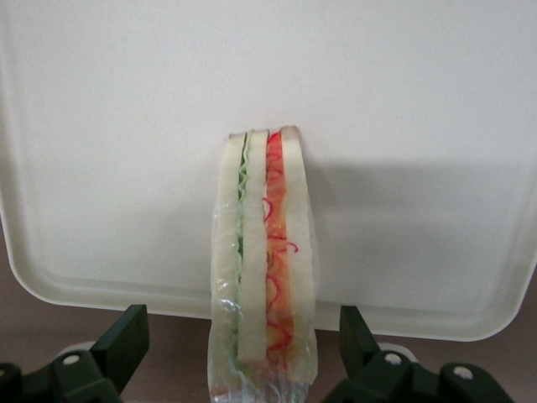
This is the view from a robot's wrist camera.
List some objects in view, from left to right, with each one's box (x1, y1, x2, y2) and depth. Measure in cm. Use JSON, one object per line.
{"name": "white plastic tray", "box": [0, 0, 537, 340], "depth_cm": 20.9}
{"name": "wrapped sandwich", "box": [208, 127, 317, 403], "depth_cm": 14.1}

